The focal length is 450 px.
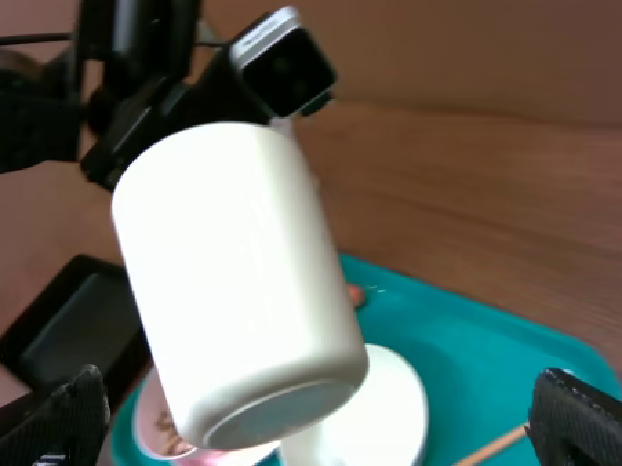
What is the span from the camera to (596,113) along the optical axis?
0.47m

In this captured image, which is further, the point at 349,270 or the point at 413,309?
the point at 349,270

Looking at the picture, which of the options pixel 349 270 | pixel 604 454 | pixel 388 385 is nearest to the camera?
pixel 604 454

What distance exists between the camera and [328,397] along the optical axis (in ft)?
0.43

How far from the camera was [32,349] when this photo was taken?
2.198 ft

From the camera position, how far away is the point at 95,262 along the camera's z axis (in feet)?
2.41

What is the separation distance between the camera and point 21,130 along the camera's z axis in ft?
0.79

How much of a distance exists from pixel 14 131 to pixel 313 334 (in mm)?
215

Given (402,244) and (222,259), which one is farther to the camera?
(402,244)

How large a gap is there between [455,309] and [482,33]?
12.20 inches

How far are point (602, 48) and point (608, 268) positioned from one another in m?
0.21

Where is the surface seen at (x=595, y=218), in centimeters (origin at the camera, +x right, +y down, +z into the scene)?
(26.7, -1.4, 41.3)

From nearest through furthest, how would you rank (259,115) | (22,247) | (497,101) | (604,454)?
1. (604,454)
2. (259,115)
3. (497,101)
4. (22,247)

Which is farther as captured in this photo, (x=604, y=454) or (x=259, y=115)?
(x=259, y=115)

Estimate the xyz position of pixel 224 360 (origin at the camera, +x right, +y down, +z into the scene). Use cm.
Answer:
(-2.3, 3.4, 11.8)

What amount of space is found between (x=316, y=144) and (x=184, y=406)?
2.043 ft

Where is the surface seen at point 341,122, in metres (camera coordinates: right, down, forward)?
(0.050, -0.181, 0.726)

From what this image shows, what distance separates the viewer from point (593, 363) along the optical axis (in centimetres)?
32.0

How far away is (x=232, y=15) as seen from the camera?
79.0cm

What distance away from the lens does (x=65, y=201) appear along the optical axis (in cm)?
89.4

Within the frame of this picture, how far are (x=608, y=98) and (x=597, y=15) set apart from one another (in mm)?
93

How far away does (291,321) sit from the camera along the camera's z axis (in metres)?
0.12

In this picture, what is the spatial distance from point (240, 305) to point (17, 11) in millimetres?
824
